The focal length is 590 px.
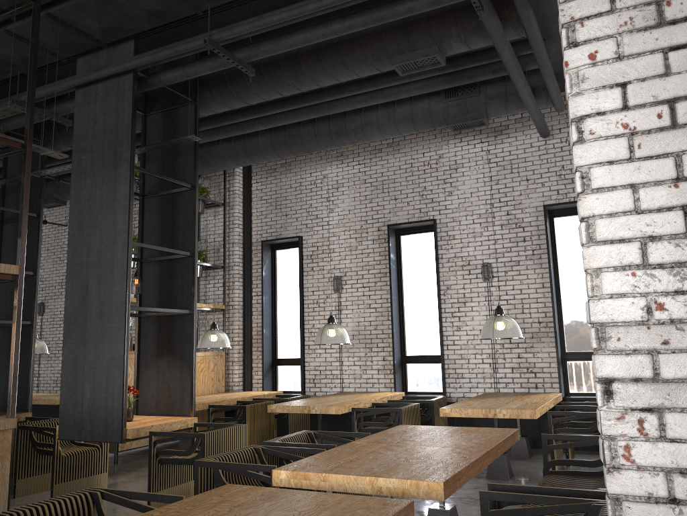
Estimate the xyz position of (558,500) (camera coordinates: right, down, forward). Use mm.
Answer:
(981, 1159, 2713)

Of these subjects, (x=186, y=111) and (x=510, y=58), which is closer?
(x=510, y=58)

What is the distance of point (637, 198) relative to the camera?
151 centimetres

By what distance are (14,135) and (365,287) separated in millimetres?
5593

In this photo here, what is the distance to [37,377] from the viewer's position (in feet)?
41.9

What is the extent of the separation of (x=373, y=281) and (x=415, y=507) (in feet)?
15.1

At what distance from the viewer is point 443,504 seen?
4.37 m

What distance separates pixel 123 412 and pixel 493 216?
228 inches

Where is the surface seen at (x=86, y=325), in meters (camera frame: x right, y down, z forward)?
(-2.50, 0.77, 5.78)

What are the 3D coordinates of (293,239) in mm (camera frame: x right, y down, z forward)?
(-873, -110, 10385)

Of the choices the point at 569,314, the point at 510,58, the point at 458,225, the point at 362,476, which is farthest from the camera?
the point at 458,225

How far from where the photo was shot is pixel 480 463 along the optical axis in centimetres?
358

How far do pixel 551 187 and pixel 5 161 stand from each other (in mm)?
7707

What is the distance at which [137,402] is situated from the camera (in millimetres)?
6638

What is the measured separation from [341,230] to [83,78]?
4.90 meters

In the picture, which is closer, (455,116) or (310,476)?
(310,476)

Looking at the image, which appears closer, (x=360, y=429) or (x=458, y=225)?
(x=360, y=429)

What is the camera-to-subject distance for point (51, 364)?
1265cm

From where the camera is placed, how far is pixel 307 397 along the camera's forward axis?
923 centimetres

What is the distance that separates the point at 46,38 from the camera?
5.83m

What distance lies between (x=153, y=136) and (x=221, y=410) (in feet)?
12.1

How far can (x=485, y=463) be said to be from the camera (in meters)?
3.68

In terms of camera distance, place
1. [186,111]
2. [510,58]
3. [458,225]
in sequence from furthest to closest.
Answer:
[458,225]
[186,111]
[510,58]
